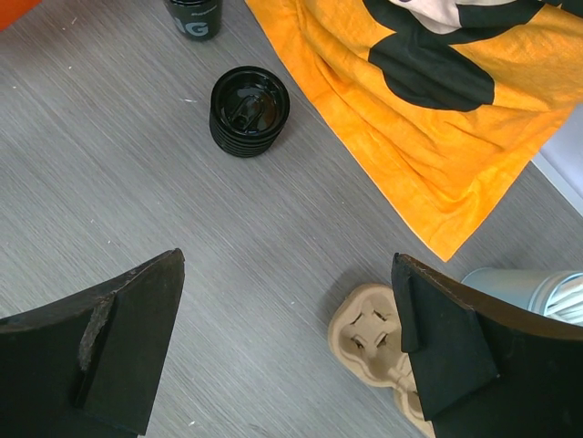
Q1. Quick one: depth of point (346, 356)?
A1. ~416 mm

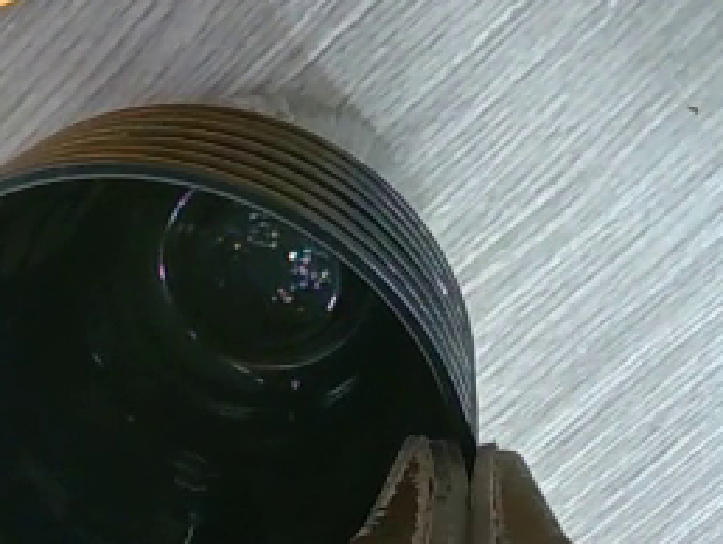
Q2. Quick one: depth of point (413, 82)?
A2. ~261 mm

